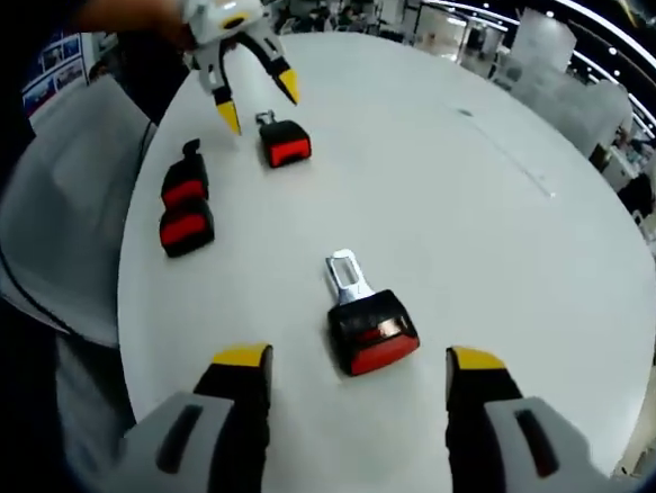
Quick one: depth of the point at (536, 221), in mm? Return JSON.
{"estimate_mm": 220}
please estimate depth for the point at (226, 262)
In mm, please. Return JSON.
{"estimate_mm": 187}
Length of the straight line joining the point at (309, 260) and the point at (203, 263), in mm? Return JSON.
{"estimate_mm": 94}
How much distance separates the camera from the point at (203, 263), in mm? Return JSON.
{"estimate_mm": 186}
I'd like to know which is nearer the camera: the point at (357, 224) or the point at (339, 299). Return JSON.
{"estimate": "point at (339, 299)"}
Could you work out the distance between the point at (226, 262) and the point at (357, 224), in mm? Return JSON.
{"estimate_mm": 118}
